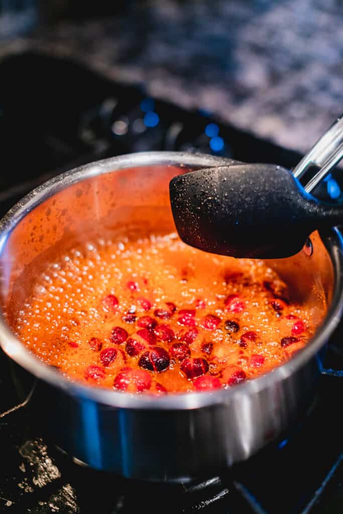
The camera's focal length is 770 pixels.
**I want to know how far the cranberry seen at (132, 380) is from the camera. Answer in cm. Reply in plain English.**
The cranberry seen at (132, 380) has a depth from the camera of 37.7 cm.

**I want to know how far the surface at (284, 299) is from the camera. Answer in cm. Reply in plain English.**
The surface at (284, 299) has a depth from the camera of 44.1 cm.

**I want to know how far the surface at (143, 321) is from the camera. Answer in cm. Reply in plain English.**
The surface at (143, 321) has a depth from the camera of 41.9 cm.

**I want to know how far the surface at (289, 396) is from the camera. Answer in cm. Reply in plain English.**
The surface at (289, 396) has a depth from the camera of 33.0 cm.

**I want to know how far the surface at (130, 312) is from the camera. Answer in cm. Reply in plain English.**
The surface at (130, 312) has a depth from the camera of 43.3 cm.

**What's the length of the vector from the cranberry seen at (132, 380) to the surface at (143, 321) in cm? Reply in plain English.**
The Euclidean distance from the cranberry seen at (132, 380) to the surface at (143, 321) measures 4.9 cm.

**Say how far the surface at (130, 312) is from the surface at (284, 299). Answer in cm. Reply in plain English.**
The segment joining the surface at (130, 312) and the surface at (284, 299) has a length of 8.9 cm.

